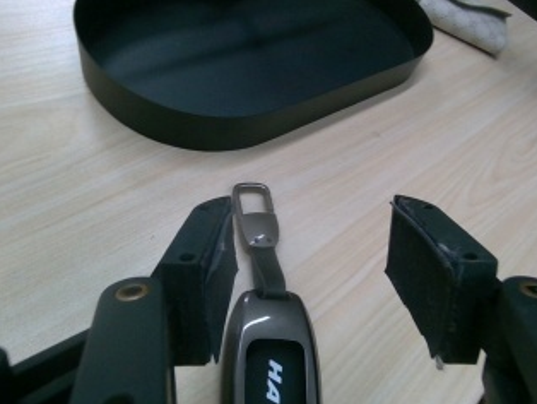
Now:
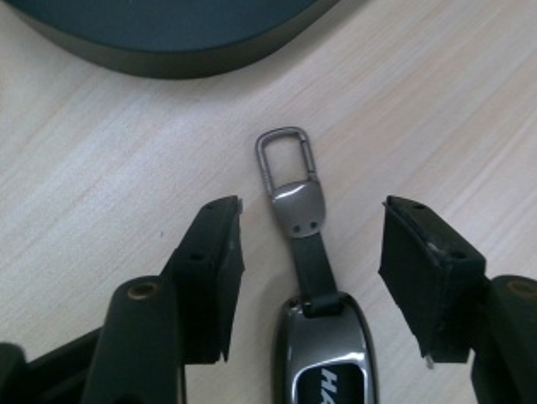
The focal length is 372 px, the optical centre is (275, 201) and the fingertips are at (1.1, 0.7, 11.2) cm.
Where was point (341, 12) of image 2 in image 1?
[296, 135]
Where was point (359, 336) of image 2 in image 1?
[302, 322]
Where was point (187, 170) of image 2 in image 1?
[181, 199]
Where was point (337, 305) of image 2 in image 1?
[285, 296]
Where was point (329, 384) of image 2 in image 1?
[275, 374]
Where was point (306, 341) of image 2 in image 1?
[257, 317]
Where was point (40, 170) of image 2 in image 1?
[77, 180]
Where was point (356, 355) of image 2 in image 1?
[299, 333]
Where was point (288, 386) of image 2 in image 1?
[236, 358]
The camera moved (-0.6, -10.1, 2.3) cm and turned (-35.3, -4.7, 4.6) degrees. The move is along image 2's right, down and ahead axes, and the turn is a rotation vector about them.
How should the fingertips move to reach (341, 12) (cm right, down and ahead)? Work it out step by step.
In image 1: (296, 135)
Lens distortion: small
Corrected for the turn = (296, 135) rotated by (35.3, 4.7, -4.6) degrees = (323, -182)
Shift in y = -182 - 12 = -194 px
Pixels from centre = -182 - 201 = -383 px
Depth = (focal length * move down - pixels from centre * move ahead) / shift = (372 * (-10.1) - (-383) * 2.3) / (-194) = (-3757.2 - (-880.9)) / (-194) = -2876.3 / (-194) = 14.8 cm
Right of the camera = (x - centre x) * depth / focal length = (341 - 275) * 14.8 / 372 = 2.6 cm
Down from the camera = (y - centre y) * depth / focal length = (12 - 201) * 14.8 / 372 = -7.5 cm
Offset = (right, down, depth) - fingertips = (2.6, -7.5, 14.8) - (1.1, 0.7, 11.2) = (1.5, -8.2, 3.6) cm
Between the fingers? no
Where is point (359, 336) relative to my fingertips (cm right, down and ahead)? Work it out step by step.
In image 1: (302, 322)
Lens distortion: small
Corrected for the turn = (302, 322) rotated by (35.3, 4.7, -4.6) degrees = (334, 81)
Shift in y = 81 - 336 = -255 px
Pixels from centre = 81 - 201 = -120 px
Depth = (focal length * move down - pixels from centre * move ahead) / shift = (372 * (-10.1) - (-120) * 2.3) / (-255) = (-3757.2 - (-276)) / (-255) = -3481.2 / (-255) = 13.7 cm
Right of the camera = (x - centre x) * depth / focal length = (359 - 275) * 13.7 / 372 = 3.1 cm
Down from the camera = (y - centre y) * depth / focal length = (336 - 201) * 13.7 / 372 = 5.0 cm
Offset = (right, down, depth) - fingertips = (3.1, 5.0, 13.7) - (1.1, 0.7, 11.2) = (2.0, 4.3, 2.5) cm
Between the fingers? no
